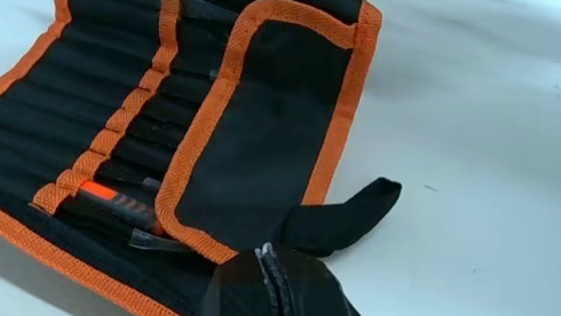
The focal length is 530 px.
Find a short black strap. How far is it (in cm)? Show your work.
Position in the image: (323, 229)
Endpoints: (334, 204), (349, 245)
Size in pixels = √((349 - 334)² + (245 - 204)²) = 44 px
Actual size ≈ 1.7 cm
Distance from the camera = focal length · actual size / size in pixels = 530 · 1.7 / 44 = 20.5 cm
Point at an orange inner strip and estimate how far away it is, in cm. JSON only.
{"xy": [54, 193], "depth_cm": 19.3}
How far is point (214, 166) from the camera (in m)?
0.21
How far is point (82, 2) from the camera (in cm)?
25.3
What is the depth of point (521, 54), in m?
0.29
